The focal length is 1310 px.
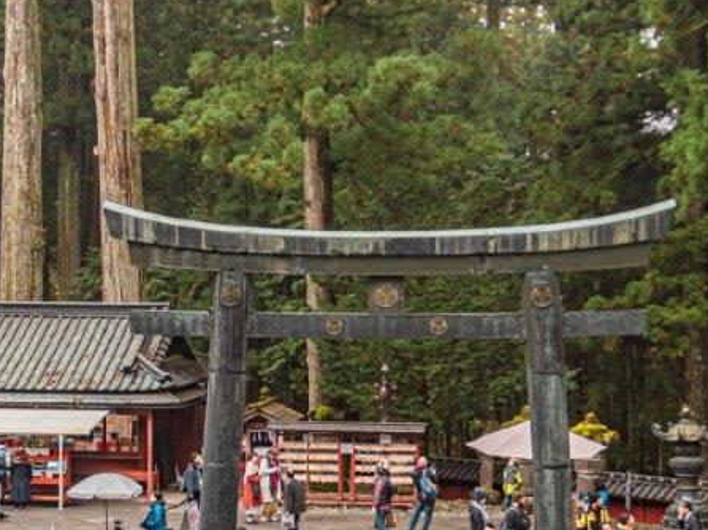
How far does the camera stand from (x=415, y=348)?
30.1m

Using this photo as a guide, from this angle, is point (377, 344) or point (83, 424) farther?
point (377, 344)

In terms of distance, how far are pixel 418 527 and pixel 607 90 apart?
1041 cm

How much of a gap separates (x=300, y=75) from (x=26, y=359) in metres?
8.12

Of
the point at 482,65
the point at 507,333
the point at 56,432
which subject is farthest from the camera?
the point at 482,65

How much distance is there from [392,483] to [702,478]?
728 centimetres

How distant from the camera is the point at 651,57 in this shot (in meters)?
26.7

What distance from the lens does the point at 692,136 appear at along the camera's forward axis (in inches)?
915

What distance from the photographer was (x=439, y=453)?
1228 inches

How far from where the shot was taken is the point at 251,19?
1526 inches

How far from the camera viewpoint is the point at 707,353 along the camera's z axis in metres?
28.1

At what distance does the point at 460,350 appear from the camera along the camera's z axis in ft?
98.0

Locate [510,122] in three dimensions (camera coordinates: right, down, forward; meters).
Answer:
(4.28, -3.89, 35.79)

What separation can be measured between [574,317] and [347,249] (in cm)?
266

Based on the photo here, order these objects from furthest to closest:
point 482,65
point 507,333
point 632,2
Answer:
point 482,65 > point 632,2 > point 507,333

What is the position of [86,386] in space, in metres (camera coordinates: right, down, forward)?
(-5.24, 2.39, 25.77)

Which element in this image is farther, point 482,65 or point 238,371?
point 482,65

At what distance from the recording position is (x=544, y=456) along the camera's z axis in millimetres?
14168

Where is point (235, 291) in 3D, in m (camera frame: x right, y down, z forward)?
(-1.33, 0.30, 14.67)

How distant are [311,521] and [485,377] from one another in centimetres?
763

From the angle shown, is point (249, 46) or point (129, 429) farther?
point (249, 46)

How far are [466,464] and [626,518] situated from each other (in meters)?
8.92

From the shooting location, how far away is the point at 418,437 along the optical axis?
2575 centimetres
